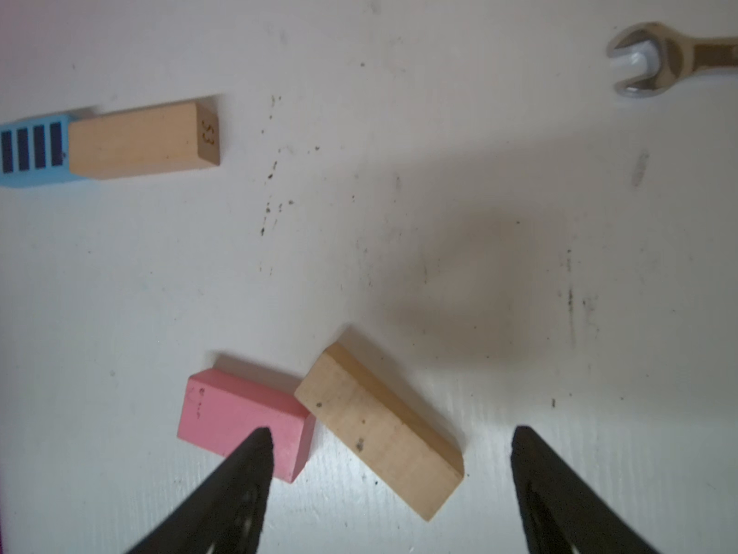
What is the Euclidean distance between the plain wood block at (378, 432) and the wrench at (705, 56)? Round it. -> Around 20 centimetres
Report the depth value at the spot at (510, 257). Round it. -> Around 14 centimetres
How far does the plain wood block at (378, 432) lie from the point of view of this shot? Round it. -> Around 13 centimetres
